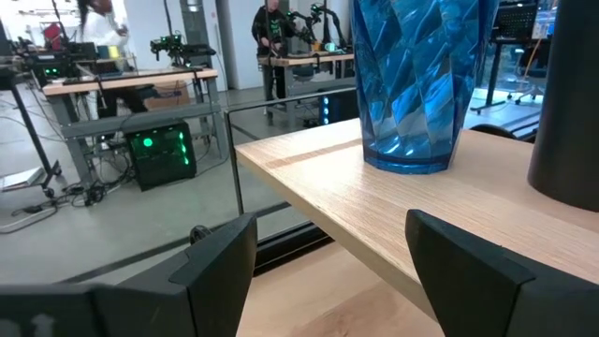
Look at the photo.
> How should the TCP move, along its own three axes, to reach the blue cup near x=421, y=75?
Right: 0.059 metres, then up: 0.048 metres, then forward: 0.088 metres.
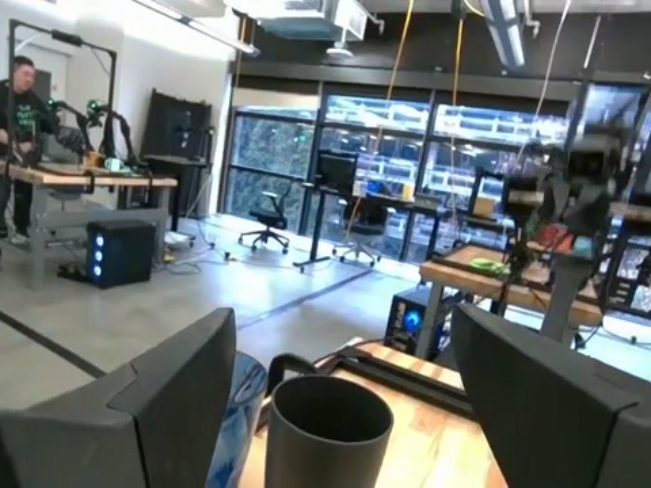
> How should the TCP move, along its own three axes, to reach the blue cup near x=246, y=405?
Left: 0.048 metres, then down: 0.147 metres, then forward: 0.147 metres.
